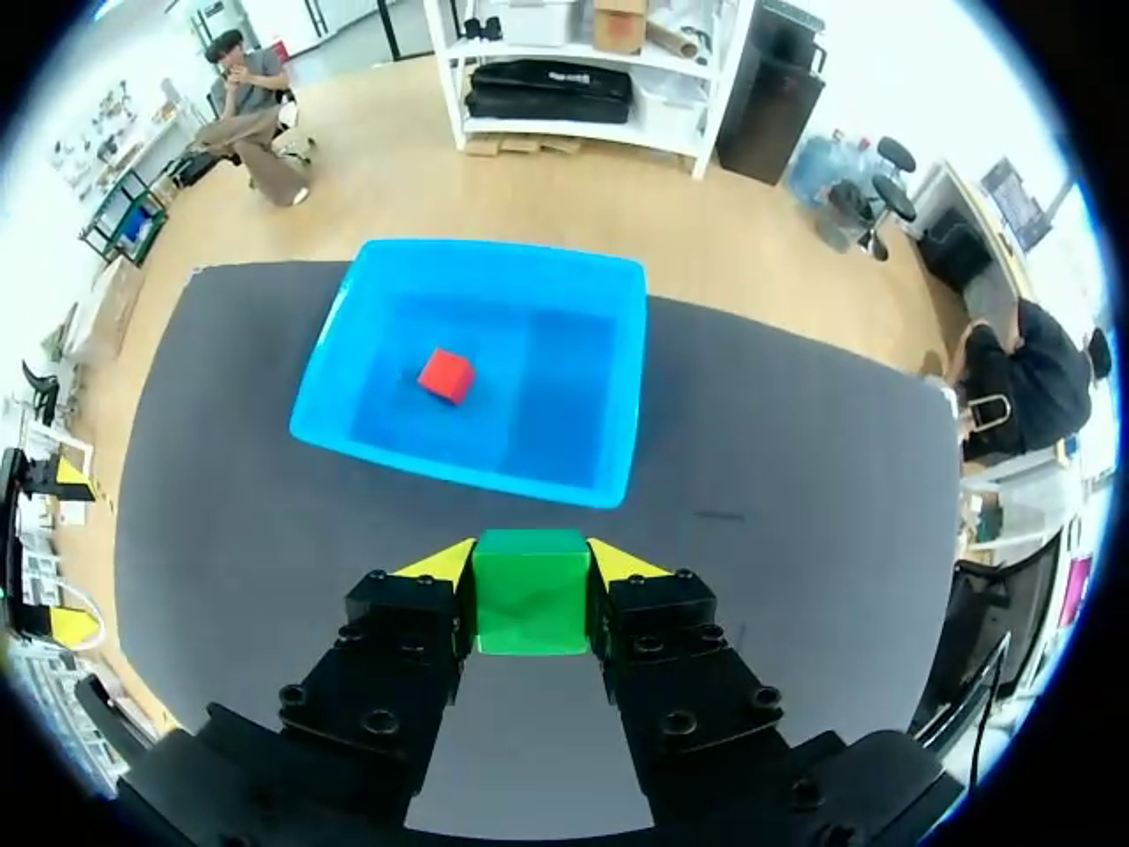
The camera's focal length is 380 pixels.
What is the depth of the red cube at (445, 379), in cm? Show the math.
Real size ≈ 3.4 cm
Endpoints: (438, 395), (458, 354)
Size in pixels = √((458 − 438)² + (395 − 354)²) = 46 px
Distance from the camera = focal length × real size / size in pixels = 380 × 3.4 / 46 = 28.1 cm
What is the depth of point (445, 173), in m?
1.355
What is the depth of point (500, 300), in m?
0.308
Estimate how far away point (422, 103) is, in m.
1.602
